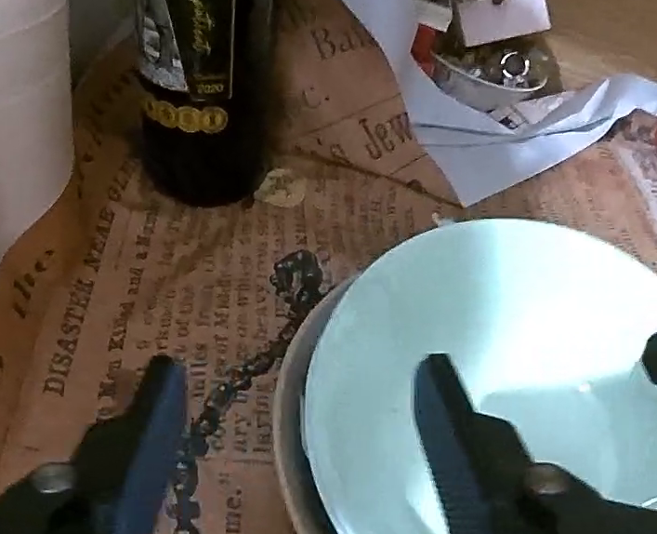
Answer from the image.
Tell me: pixel column 235, row 463 or pixel column 209, row 309, which is nearer the camera?
Pixel column 235, row 463.
Estimate the distance that separates pixel column 354, row 51 and pixel column 235, row 463. No need to be exact.
0.22 m.
Checking: how far is pixel column 500, row 487 from my camera right now? No need to be exact.
0.08 m.
how far away is pixel column 3, row 248 from the camera in this shot
No need to be exact.
0.21 m.
